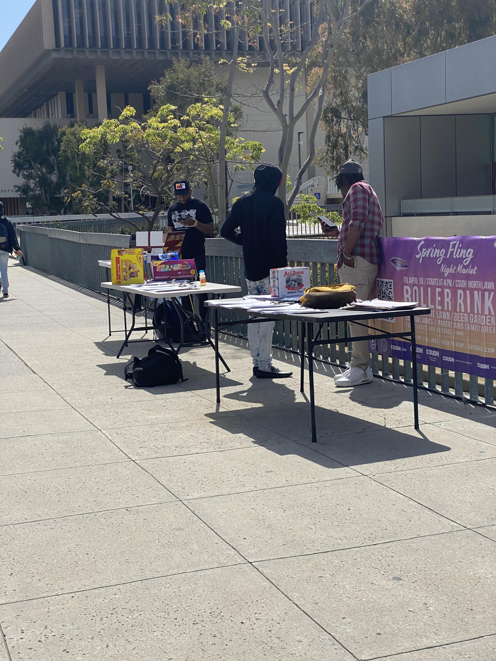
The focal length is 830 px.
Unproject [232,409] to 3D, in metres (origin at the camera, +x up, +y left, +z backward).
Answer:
(-0.67, 0.14, -7.08)

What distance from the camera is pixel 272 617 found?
3.36 meters

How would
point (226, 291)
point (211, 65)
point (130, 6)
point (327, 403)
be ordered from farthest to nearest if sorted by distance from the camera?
point (130, 6)
point (211, 65)
point (226, 291)
point (327, 403)

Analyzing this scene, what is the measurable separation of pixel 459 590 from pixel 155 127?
22.1m

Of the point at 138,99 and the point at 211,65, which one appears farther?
the point at 138,99

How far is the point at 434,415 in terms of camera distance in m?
6.61

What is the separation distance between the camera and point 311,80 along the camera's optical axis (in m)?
38.9

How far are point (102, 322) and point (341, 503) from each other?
8.76m

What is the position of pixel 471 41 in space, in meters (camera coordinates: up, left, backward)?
(12.91, -9.98, -37.19)

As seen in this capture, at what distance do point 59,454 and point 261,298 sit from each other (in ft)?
7.35

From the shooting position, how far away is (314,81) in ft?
126

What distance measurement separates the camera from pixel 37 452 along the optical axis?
589 cm

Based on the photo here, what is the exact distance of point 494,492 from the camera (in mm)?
4766

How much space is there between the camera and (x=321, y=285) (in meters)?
9.02

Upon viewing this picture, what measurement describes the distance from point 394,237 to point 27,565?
491 cm

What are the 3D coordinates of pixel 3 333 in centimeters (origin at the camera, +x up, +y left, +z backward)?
(-5, 353, -1198)

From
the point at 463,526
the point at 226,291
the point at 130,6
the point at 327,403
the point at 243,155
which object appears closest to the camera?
the point at 463,526

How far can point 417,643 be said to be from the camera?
313 cm

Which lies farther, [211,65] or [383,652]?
[211,65]

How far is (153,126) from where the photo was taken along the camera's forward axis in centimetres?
2417

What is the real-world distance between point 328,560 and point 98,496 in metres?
1.61

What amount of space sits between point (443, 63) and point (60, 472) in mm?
17448

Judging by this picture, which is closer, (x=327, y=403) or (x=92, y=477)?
(x=92, y=477)
